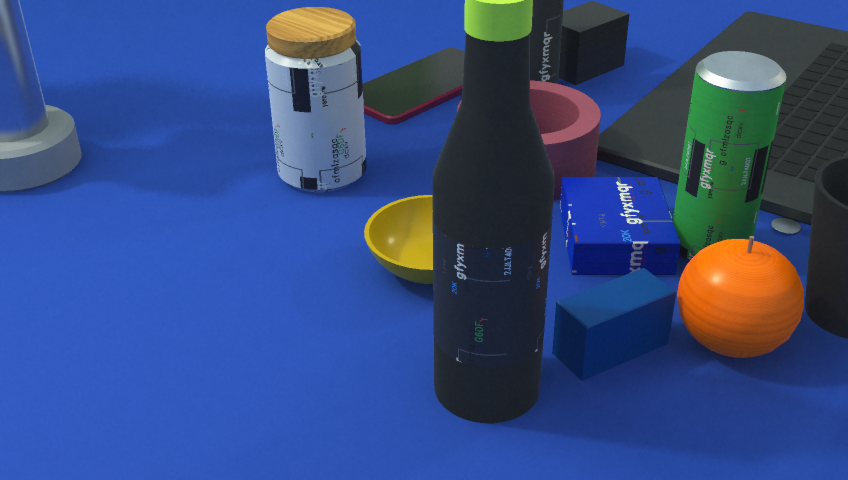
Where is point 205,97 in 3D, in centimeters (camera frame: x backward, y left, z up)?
(-88.1, 19.3, 12.6)

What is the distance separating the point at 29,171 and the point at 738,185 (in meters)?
0.504

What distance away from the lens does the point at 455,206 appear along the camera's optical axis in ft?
1.546

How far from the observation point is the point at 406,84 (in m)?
0.879

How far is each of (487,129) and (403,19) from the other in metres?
0.603

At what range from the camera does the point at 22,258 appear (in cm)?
67.6

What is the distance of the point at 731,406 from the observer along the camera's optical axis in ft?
1.801

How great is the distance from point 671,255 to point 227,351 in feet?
0.940

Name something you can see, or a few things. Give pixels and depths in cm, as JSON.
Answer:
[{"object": "box", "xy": [618, 226], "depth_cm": 65.2}, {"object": "jar", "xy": [316, 98], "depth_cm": 69.4}]

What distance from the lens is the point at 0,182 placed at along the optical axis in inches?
29.11

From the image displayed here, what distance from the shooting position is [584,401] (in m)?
0.554

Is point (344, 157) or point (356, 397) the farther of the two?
point (344, 157)

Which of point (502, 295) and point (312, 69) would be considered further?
point (312, 69)

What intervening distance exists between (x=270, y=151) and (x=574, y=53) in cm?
28.4

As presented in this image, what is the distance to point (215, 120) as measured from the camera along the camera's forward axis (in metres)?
0.844

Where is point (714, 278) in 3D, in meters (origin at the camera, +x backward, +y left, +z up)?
(-0.553, -0.161, -0.021)

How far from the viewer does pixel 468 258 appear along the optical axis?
0.483 metres

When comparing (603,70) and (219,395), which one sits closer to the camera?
(219,395)
